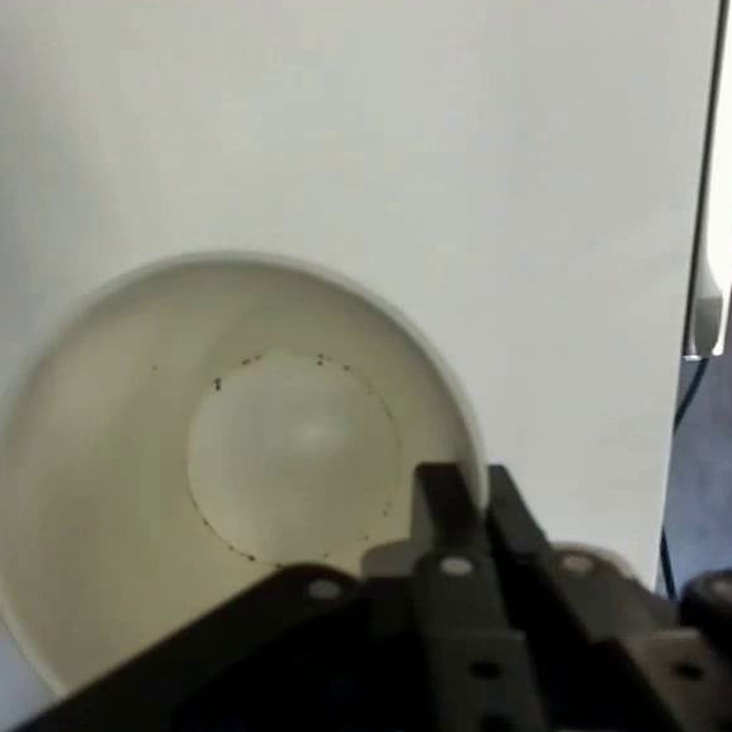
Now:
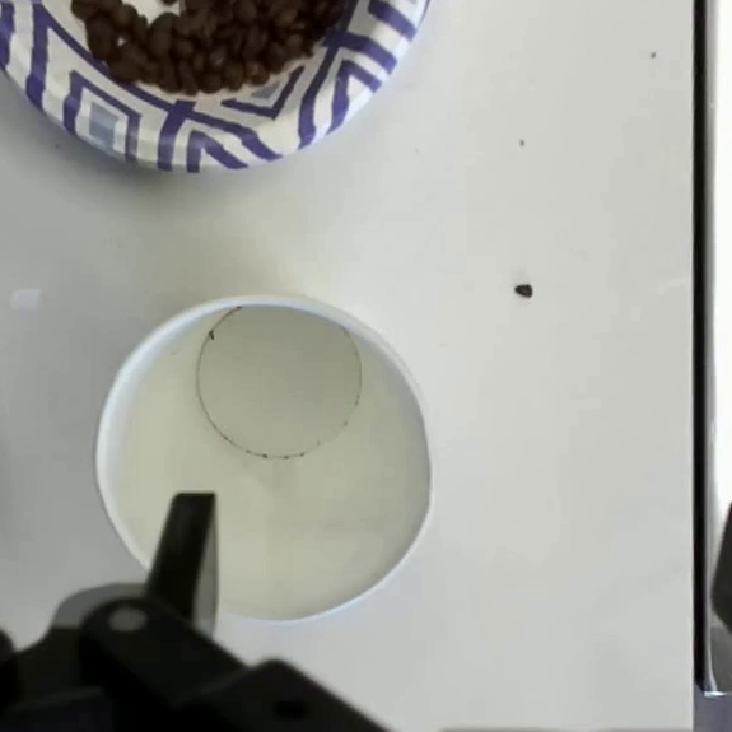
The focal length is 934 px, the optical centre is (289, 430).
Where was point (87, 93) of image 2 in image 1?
out of view
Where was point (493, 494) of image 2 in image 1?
[505, 198]
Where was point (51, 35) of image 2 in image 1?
out of view
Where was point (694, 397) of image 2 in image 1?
[712, 84]
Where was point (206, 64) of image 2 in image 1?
out of view
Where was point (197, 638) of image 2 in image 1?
on the gripper
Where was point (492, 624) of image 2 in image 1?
[499, 319]
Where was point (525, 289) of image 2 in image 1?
out of view
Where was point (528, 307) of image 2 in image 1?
out of view
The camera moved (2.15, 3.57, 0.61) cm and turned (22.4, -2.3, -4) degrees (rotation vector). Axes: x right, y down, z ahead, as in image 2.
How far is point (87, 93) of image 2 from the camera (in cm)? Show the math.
Same point in image 1: out of view, so can't triangulate
Estimated depth: about 29.6 cm
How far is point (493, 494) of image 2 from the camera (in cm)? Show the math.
Same point in image 1: (505, 198)
Lens distortion: small
Without the rotation = (505, 198) rotated by (-22.4, 2.3, 4) degrees = (544, 585)
Disparity in y = 585 - 494 = 91 px
Pixels from centre = 585 - 430 = 155 px
Depth = (focal length * move down - pixels from centre * move ahead) / disparity = (934 * 3.57 - 155 * 0.61) / 91 = (3334.38 - 94.55) / 91 = 3239.83 / 91 = 35.6 cm
